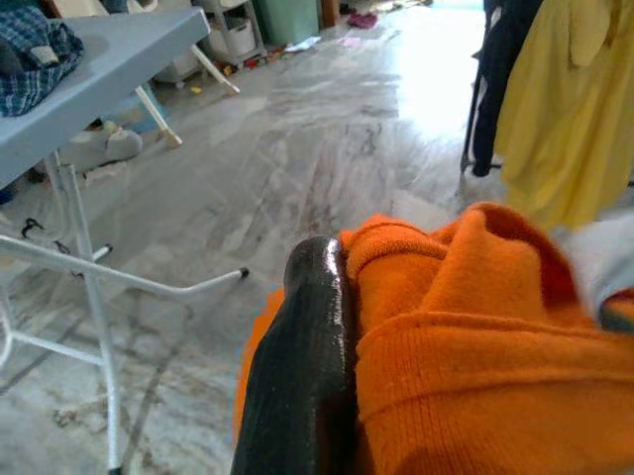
What distance is point x=399, y=362 from the camera at in centimetres?
=> 5.6 cm
Estimate the distance from the camera to point x=23, y=408. Use centimetres.
=> 97.6 cm
Depth check: is point x=41, y=53 in front of point x=456, y=253 from the camera's point of view?
=> no
Along the viewing direction, how far away is point x=617, y=46 in centimetres?
=> 72.4 cm
